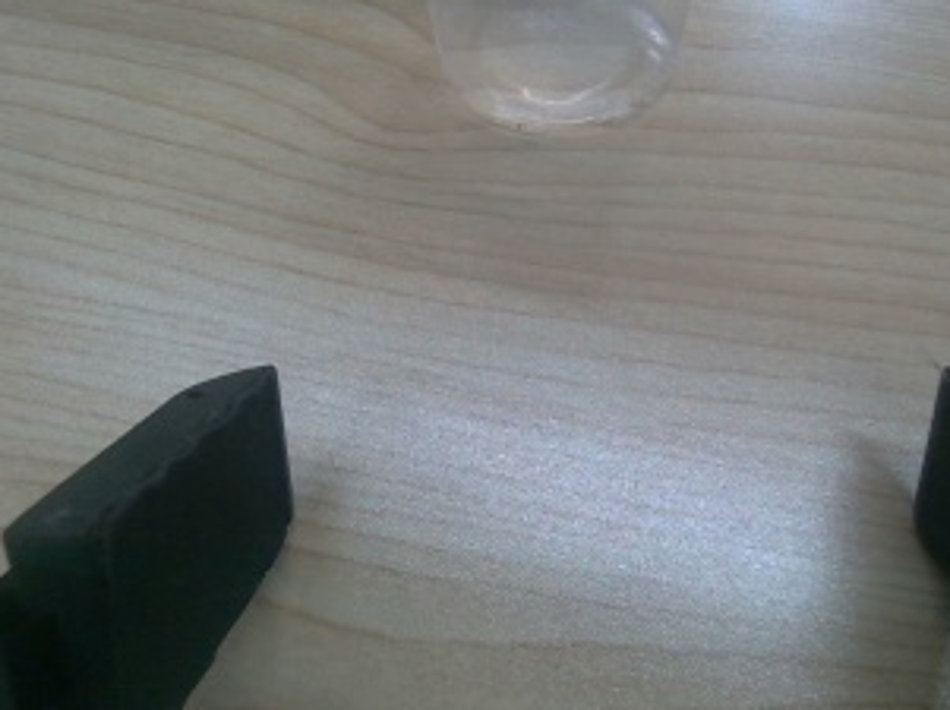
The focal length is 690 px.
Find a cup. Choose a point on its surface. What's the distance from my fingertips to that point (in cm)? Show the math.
Where the fingertips would meet: pixel (595, 408), depth ≈ 11.2 cm
Cup: pixel (553, 45), depth ≈ 14.4 cm
Ahead = object depth − fingertip depth = 14.4 − 11.2 = 3.2 cm
Right of the fingertips ≈ -0.6 cm
Down from the fingertips ≈ -7.4 cm
Total distance = √(ahead² + right² + down²) = √(3.2² + (-0.6)² + (-7.4)²) = 8.1 cm
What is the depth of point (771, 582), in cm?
9.6
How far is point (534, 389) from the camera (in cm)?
11.0
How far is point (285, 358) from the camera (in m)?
0.113
